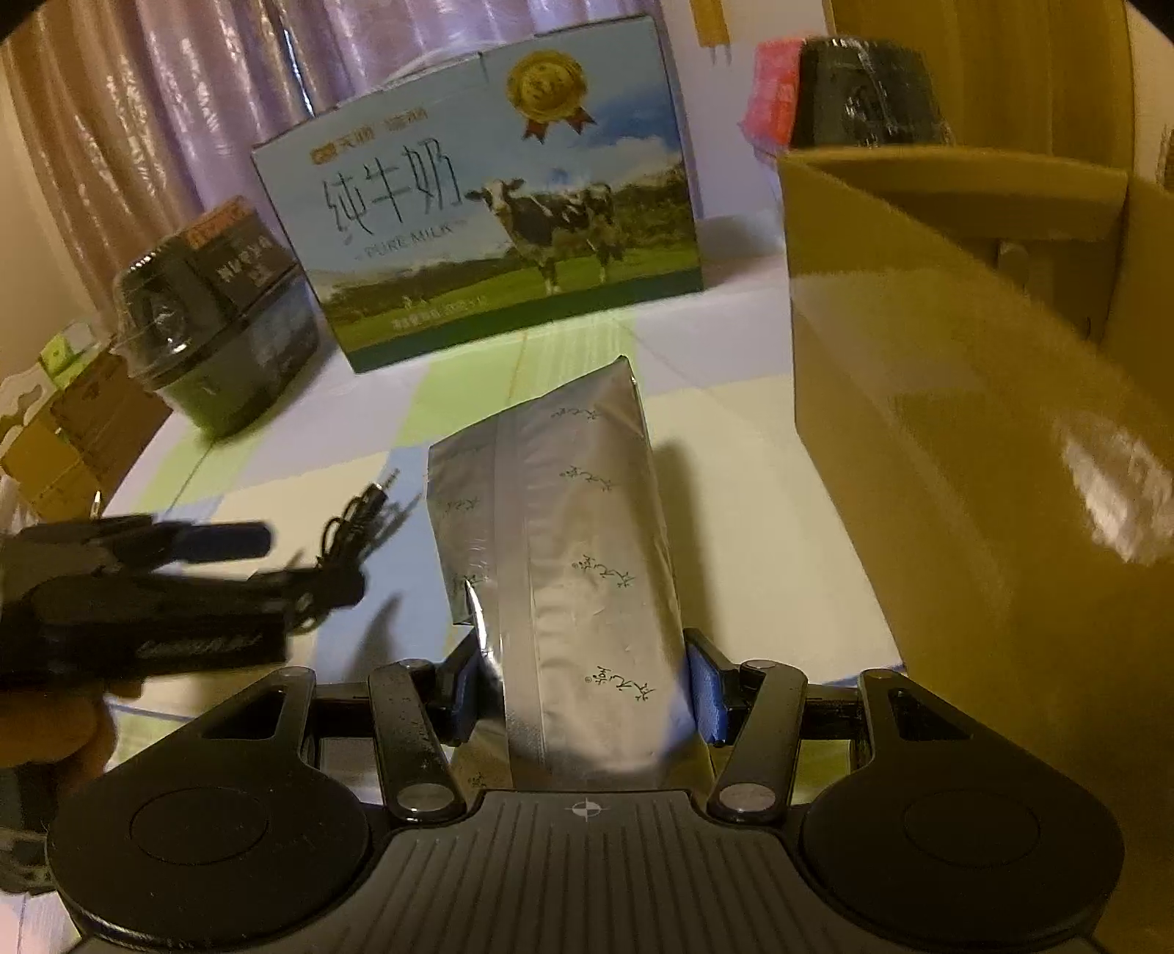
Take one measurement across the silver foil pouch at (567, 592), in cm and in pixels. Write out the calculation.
True size ≈ 5.5 cm
Edges: (454, 614), (671, 573)
Size in pixels = √((671 − 454)² + (614 − 573)²) = 221 px
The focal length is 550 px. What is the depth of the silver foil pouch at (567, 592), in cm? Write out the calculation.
Depth = focal length × true size ÷ size in pixels = 550 × 5.5 ÷ 221 = 13.7 cm
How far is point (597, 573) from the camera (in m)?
0.129
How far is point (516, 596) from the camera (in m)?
0.125
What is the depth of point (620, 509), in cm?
14.1
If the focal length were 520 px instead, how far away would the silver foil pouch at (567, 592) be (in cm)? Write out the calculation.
Depth = focal length × true size ÷ size in pixels = 520 × 5.5 ÷ 221 = 12.9 cm
